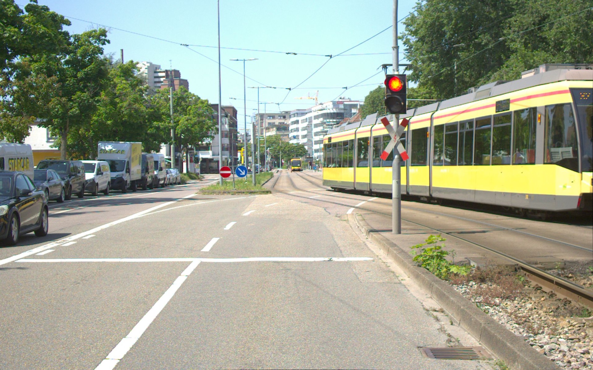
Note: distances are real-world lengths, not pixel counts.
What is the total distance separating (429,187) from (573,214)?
1203 centimetres

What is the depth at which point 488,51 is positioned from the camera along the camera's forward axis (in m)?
64.1

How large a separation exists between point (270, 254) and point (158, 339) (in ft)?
27.3

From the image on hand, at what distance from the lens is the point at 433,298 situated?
12.2 metres

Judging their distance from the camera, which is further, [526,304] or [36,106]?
[36,106]

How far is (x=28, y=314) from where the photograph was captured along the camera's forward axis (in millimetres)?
10570

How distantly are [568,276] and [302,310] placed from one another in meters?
4.52

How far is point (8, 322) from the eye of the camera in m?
10.1

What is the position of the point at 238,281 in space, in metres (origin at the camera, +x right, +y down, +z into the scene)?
(-0.73, 1.30, 13.87)

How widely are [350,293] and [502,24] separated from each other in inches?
2026

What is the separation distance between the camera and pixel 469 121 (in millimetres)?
29771

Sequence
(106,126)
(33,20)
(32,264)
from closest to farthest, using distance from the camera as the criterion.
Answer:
(32,264) → (33,20) → (106,126)

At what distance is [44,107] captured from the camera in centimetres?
5251

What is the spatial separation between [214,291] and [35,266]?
13.8ft

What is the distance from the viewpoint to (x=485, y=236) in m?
19.4

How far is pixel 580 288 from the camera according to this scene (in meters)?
11.9

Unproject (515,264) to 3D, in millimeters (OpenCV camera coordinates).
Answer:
(2979, 1111, 14238)

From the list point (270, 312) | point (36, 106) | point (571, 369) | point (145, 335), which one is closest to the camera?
point (571, 369)

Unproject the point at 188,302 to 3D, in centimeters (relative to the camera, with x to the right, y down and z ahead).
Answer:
(-117, 133, 1168)

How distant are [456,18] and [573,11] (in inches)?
318

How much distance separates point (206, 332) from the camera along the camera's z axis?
9.71 m

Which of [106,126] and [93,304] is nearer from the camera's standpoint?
[93,304]

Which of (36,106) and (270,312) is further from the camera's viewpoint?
(36,106)
